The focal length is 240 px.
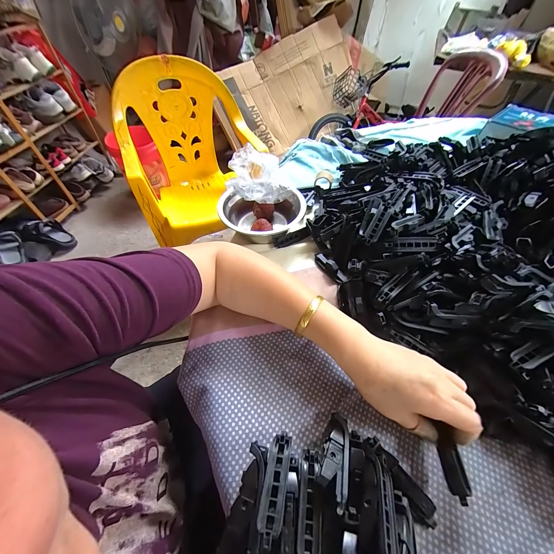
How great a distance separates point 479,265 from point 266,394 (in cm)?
28.2

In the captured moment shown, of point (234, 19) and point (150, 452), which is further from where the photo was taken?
point (234, 19)

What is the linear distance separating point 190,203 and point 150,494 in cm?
127.4

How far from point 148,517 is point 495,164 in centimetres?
68.0

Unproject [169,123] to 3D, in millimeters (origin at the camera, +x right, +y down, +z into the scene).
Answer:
(-522, -750, 1183)

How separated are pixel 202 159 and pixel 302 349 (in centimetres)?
130.4

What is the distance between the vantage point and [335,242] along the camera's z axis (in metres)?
0.37

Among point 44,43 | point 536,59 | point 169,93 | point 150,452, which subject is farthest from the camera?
point 44,43

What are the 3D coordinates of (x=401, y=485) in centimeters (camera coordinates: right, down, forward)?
(10.5, 17.7, 20.6)

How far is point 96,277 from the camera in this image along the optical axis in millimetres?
207

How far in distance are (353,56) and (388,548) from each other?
9.823 ft

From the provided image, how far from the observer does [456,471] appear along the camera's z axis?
21.1 centimetres

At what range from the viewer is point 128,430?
228 mm

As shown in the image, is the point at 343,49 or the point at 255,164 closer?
the point at 255,164

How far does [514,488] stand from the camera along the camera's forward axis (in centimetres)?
22.3

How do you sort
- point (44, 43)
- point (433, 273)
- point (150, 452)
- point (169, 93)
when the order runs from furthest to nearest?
point (44, 43)
point (169, 93)
point (433, 273)
point (150, 452)

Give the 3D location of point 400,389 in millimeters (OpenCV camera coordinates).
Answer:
(108, 98, 212)

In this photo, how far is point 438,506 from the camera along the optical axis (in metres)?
0.22

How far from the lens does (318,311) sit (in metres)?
0.26

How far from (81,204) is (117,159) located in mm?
489

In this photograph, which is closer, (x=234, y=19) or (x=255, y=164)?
(x=255, y=164)

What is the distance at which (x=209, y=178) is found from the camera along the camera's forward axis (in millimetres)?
1351

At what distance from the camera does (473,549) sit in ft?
0.66
